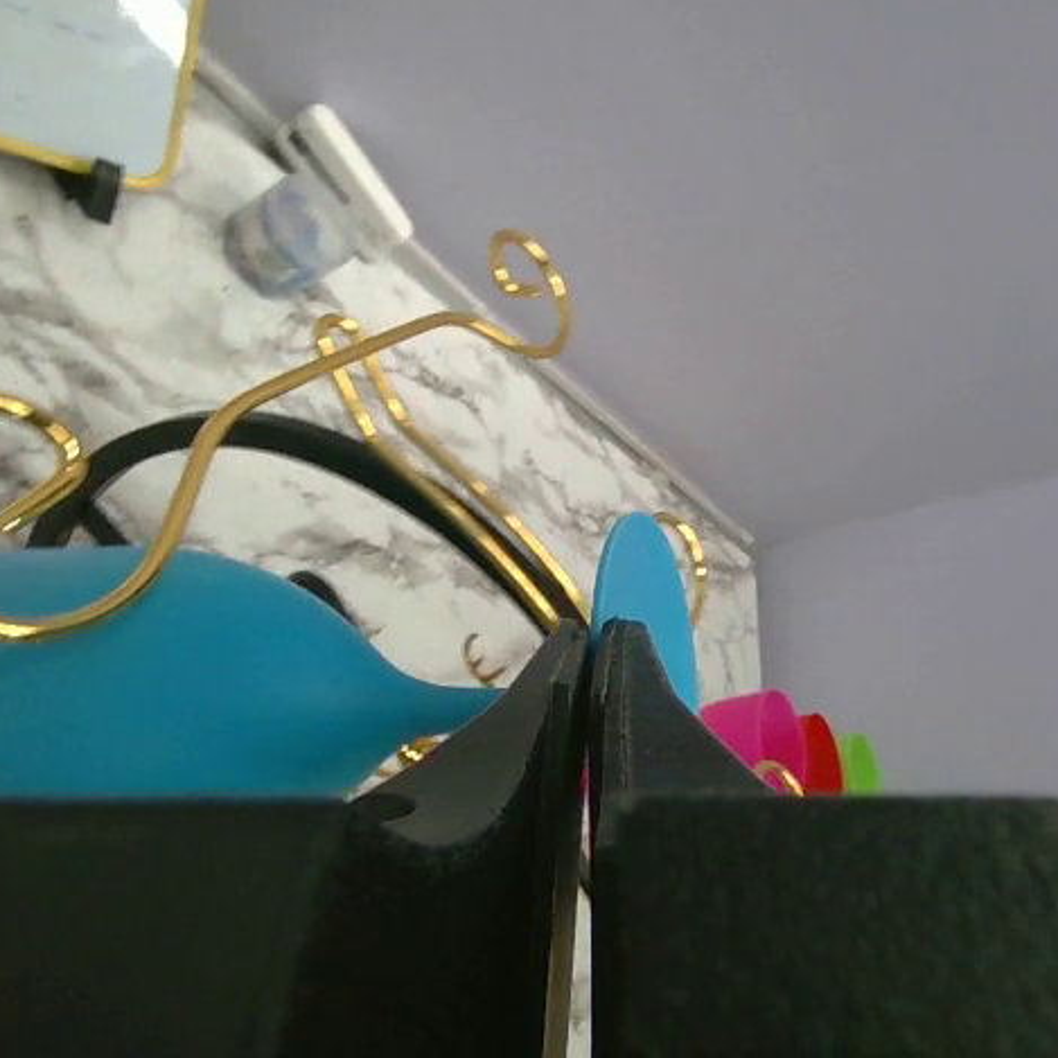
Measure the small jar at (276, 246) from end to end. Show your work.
Actual span ≈ 7.5 cm
Opposite edges: (240, 273), (339, 201)
Apparent span = √((339 - 240)² + (273 - 201)²) = 122 px
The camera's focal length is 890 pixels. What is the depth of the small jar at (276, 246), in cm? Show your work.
Distance from the camera = focal length · actual span / apparent span = 890 · 7.5 / 122 = 54.7 cm
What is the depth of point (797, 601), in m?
1.135
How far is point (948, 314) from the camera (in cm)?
78.3
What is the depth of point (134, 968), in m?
0.030
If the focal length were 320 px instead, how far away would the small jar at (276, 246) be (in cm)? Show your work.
Distance from the camera = focal length · actual span / apparent span = 320 · 7.5 / 122 = 19.7 cm
